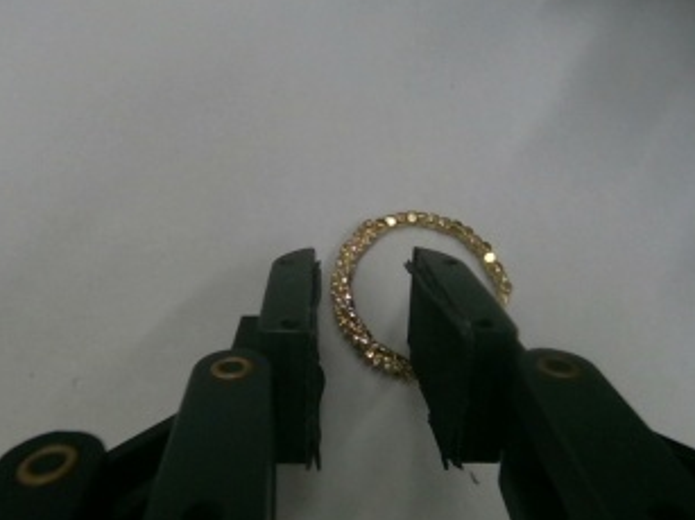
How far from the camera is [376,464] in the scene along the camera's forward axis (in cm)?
10.1

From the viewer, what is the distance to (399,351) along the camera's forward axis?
0.112 meters

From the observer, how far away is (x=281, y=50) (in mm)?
148

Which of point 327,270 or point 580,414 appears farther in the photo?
point 327,270

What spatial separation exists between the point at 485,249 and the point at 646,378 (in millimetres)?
46

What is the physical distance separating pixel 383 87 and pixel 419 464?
10.4 centimetres

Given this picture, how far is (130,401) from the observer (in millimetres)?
100

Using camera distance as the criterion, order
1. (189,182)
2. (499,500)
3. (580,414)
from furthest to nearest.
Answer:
(189,182)
(499,500)
(580,414)

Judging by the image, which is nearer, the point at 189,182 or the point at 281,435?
the point at 281,435

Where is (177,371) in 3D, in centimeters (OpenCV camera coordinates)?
(-3.7, 2.4, 10.4)

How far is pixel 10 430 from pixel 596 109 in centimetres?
17.4

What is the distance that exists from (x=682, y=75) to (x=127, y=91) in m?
0.172

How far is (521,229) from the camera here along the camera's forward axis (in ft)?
0.430

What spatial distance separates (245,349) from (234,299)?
0.043 m

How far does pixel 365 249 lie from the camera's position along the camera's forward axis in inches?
4.80

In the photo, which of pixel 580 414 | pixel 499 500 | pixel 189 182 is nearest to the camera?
pixel 580 414

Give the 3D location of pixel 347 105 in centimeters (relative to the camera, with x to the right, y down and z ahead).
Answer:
(0.0, -4.5, 14.2)

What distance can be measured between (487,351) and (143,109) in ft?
0.366

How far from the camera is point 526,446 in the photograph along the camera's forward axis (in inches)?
2.69

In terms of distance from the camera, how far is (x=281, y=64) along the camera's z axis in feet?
0.477

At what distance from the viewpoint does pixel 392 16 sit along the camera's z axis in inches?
6.31

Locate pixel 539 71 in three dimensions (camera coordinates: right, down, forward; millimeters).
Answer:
(60, -59, 158)

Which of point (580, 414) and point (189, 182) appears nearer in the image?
point (580, 414)
